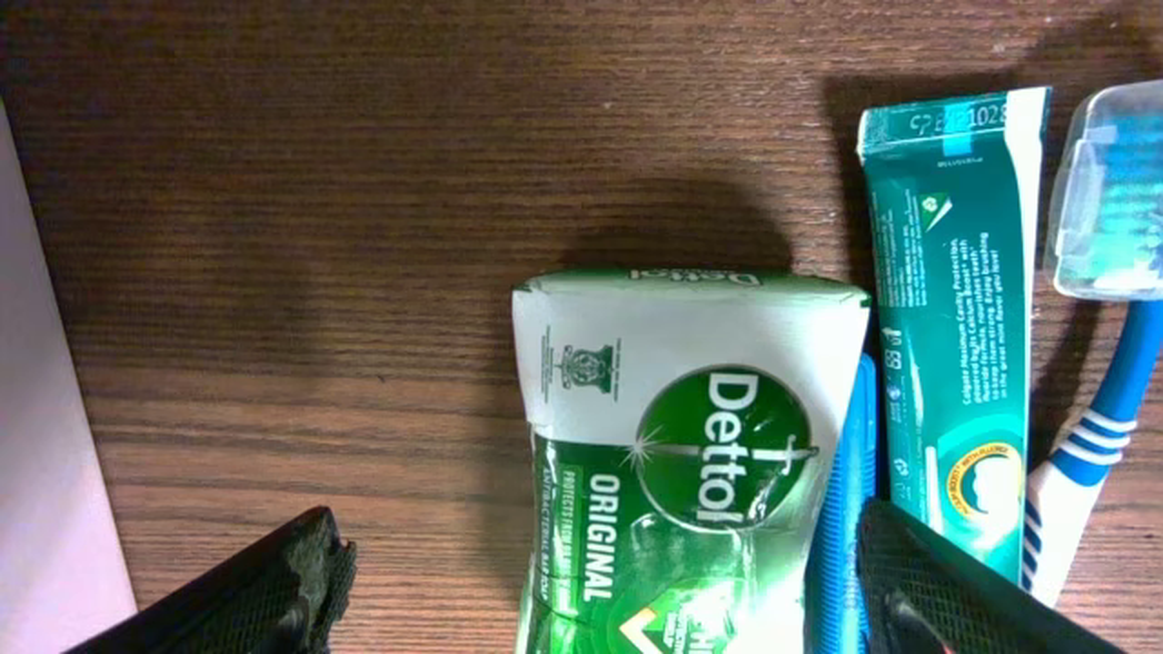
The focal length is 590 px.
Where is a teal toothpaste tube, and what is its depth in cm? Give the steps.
Location: (951, 151)
Edge pixels: (880, 326), (1028, 335)
Apparent span = √((1028 - 880)² + (335 - 326)²) = 148 px
True span ≈ 2.5 cm
Distance = focal length × true span / apparent span = 590 × 2.5 / 148 = 10.0 cm
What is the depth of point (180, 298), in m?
0.119
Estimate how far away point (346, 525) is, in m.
0.132
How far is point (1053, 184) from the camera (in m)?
0.108
